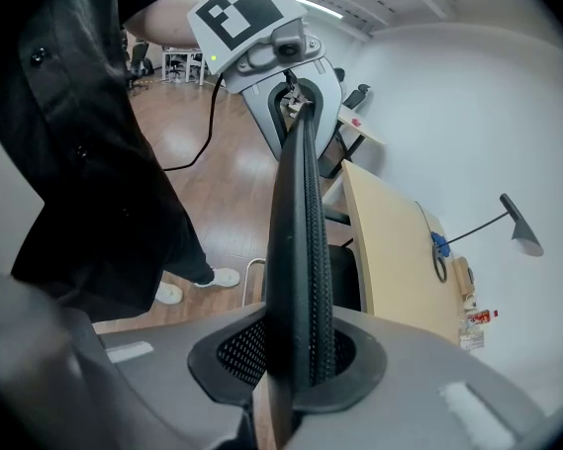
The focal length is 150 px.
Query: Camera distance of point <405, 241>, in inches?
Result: Roughly 19.3in from the viewpoint.
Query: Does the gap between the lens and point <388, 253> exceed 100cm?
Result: no
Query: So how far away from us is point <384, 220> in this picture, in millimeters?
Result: 504mm, roughly.
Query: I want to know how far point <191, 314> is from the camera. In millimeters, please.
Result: Close to 754mm.
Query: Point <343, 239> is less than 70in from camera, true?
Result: yes
